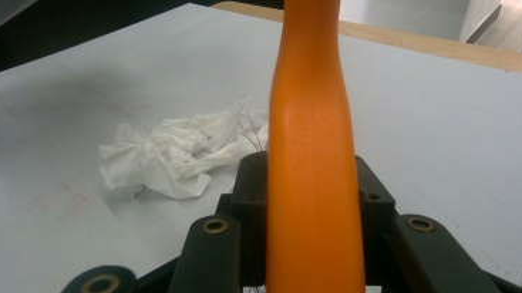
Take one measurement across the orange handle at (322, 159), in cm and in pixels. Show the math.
Real span ≈ 2.3 cm
Endpoints: (269, 159), (354, 159)
Apparent span = 354 − 269 = 85 px
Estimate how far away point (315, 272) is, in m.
0.07
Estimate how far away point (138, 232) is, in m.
0.22
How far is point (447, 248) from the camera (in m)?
0.06
